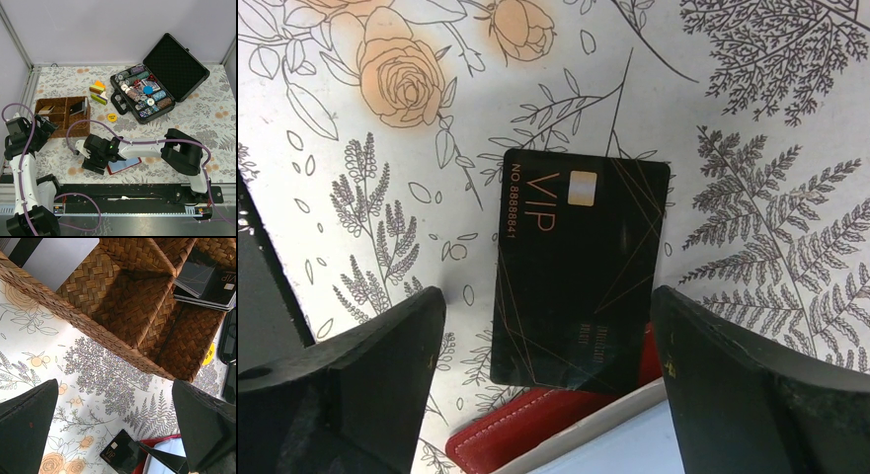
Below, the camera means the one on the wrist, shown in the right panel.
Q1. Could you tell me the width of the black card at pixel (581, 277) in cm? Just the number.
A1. 5.4

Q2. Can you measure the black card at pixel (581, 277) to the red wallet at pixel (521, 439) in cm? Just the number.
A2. 7.3

